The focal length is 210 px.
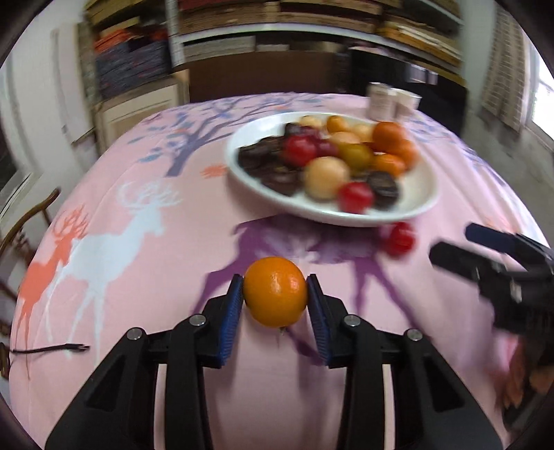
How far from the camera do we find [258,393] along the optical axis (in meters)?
0.098

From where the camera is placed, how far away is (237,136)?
0.808 ft

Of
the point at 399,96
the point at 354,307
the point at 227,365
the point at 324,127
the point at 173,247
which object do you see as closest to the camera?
the point at 227,365

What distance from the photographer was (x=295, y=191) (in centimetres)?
19.9

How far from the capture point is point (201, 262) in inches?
6.50

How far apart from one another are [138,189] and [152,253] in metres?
0.119

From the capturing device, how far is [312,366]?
0.362 ft

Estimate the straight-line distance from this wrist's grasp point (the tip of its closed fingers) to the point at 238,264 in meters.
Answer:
0.044

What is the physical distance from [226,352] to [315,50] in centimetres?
134.0

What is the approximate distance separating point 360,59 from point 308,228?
3.106m

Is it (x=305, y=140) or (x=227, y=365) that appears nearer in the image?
(x=227, y=365)

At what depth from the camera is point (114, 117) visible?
0.873 m

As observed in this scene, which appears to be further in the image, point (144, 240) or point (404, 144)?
point (404, 144)

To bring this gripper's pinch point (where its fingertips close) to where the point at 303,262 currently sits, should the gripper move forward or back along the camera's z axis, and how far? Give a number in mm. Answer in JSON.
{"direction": "forward", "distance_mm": 34}

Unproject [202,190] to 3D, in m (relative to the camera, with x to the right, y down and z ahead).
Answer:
(-0.080, -0.043, 0.229)

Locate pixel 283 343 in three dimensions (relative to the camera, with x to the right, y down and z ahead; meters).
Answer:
(0.006, 0.074, 0.122)

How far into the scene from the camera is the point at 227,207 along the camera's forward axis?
209 millimetres

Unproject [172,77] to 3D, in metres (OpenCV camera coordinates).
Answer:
(-0.537, -0.805, 0.828)

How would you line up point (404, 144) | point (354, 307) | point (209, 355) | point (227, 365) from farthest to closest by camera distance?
point (404, 144) → point (354, 307) → point (227, 365) → point (209, 355)

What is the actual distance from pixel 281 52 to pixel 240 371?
4.068 feet

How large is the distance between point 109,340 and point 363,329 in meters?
0.171

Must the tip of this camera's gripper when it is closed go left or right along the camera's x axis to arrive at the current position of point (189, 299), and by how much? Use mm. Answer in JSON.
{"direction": "left", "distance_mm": 62}

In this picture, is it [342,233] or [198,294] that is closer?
[198,294]

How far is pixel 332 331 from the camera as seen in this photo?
0.075m

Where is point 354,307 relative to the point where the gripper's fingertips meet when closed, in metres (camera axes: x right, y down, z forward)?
(0.058, 0.022, 0.006)

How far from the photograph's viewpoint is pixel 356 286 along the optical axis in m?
0.148

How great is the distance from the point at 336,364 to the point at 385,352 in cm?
2.0
